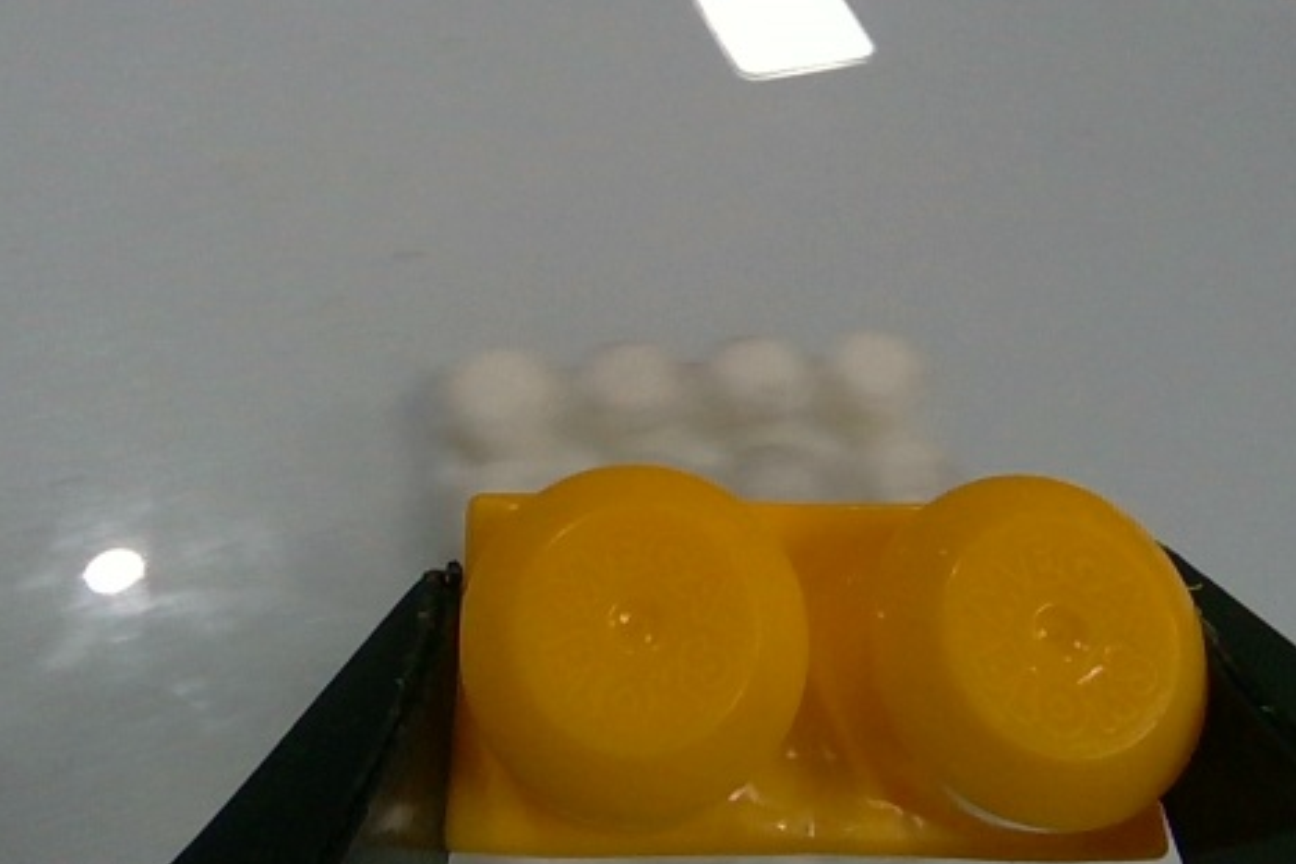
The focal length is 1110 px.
Width-wise, the yellow block near column 710, row 674 comes in at 1.1 inches.
The object referred to as the yellow block near column 710, row 674 is roughly 2.2 inches long.
